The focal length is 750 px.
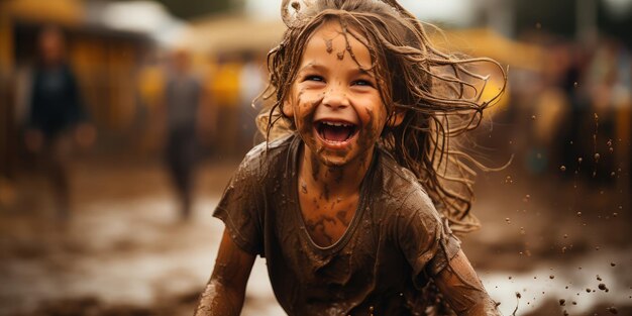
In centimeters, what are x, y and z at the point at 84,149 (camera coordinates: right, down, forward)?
(-466, -16, 1508)

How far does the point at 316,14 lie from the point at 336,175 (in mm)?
507

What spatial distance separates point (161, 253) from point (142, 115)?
1004 centimetres

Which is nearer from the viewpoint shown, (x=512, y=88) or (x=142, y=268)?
(x=142, y=268)

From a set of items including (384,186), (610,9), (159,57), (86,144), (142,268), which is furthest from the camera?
(610,9)

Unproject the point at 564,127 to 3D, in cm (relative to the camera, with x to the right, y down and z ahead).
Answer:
(372, -45, 1121)

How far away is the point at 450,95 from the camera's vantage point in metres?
2.72

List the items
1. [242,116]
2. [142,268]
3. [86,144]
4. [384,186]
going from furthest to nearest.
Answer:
[242,116] → [86,144] → [142,268] → [384,186]

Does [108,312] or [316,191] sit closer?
[316,191]

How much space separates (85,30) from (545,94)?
36.2 feet

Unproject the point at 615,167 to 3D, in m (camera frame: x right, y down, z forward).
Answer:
(4.08, 0.12, 10.21)

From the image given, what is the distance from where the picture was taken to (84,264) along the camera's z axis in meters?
6.00

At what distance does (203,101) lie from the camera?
890 cm

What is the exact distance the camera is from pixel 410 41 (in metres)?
2.42

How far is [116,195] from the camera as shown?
10.6 meters

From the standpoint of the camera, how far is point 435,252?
7.25 ft

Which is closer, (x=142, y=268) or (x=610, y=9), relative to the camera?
(x=142, y=268)

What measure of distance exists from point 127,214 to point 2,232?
1772 mm

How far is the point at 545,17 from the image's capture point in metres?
39.0

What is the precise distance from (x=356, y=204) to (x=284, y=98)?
16.3 inches

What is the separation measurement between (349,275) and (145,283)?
3.29 meters

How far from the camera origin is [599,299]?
14.9ft

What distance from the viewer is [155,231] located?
7.66 meters
